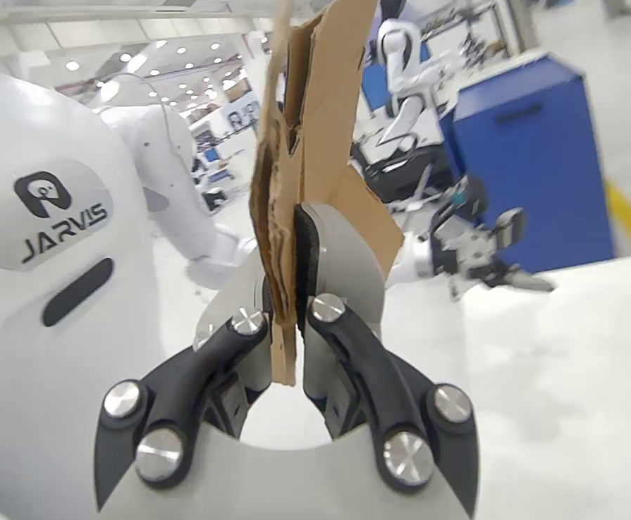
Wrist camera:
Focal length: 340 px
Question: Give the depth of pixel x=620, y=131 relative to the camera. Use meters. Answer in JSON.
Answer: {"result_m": 2.42}

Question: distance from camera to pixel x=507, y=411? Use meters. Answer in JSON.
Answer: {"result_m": 0.51}

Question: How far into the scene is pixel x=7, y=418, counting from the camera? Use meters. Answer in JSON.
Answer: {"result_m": 0.21}

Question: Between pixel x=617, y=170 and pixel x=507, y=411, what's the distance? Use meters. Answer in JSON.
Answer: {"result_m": 2.31}

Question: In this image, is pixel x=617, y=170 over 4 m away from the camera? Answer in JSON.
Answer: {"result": false}

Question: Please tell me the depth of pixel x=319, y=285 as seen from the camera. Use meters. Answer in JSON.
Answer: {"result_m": 0.10}

